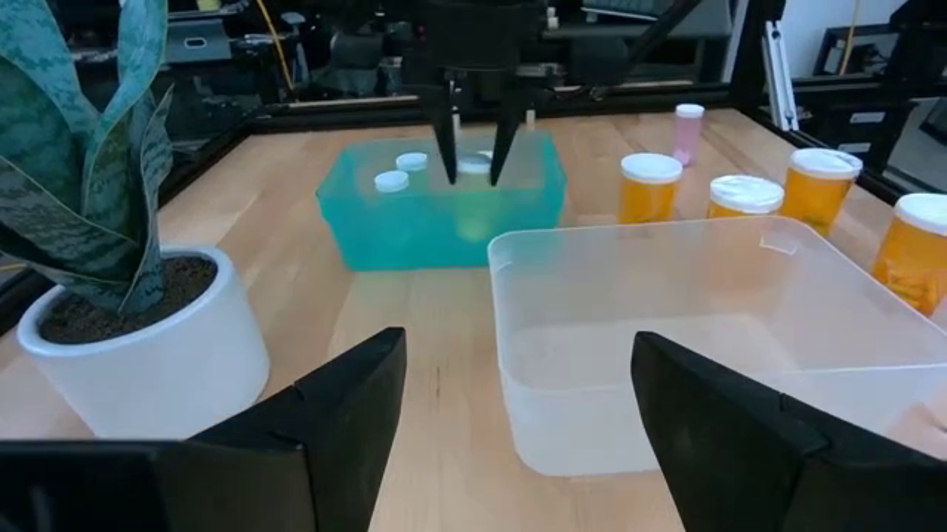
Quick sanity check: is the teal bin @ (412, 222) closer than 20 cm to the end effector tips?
No.

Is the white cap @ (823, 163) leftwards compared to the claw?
No.

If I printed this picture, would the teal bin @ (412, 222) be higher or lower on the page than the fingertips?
Higher.

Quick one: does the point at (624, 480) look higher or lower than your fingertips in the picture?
Lower.

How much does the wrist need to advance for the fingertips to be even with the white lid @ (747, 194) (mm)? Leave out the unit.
223

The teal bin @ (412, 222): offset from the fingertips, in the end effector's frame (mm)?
left 61; down 34; forward 258

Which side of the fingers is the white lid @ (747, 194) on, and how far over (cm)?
right 17

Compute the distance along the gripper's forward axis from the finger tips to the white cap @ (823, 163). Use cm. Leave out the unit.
27

